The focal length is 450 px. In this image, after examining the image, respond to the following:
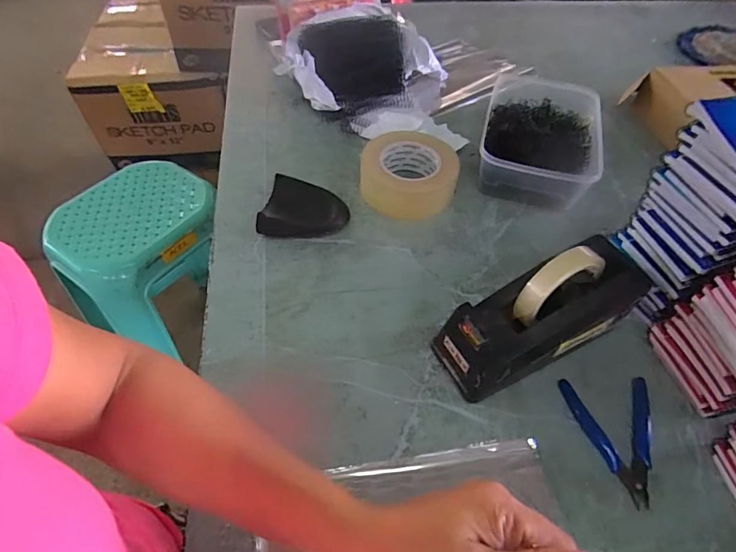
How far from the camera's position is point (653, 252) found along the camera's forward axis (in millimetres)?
502

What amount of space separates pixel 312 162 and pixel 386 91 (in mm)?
265

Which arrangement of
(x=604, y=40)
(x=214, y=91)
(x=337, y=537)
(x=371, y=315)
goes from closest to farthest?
(x=337, y=537) → (x=371, y=315) → (x=604, y=40) → (x=214, y=91)

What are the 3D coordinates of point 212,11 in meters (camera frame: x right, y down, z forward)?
(-0.479, -0.816, 1.381)

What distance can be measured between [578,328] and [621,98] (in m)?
0.597

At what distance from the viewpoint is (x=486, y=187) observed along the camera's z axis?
64.2cm

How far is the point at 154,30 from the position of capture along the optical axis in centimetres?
173.3

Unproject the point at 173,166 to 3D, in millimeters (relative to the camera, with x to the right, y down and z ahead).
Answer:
(-453, -256, 1045)

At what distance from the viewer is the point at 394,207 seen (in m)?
0.607

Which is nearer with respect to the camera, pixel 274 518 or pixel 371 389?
pixel 274 518

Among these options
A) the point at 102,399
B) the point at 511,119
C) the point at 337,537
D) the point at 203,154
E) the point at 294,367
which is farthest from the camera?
the point at 203,154

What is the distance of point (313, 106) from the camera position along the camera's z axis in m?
0.739

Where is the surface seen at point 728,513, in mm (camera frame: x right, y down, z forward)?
(325, 214, 404)

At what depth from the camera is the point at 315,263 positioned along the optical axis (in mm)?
555

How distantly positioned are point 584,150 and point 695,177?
0.827ft

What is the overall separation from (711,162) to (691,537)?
1.094 ft

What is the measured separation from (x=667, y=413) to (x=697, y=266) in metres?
0.152

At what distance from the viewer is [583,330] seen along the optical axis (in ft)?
1.458

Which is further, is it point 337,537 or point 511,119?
point 511,119

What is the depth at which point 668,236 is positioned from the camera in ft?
1.535

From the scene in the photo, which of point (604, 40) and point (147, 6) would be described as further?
point (147, 6)

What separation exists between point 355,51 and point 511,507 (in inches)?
29.91

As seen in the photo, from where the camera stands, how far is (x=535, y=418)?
0.445m
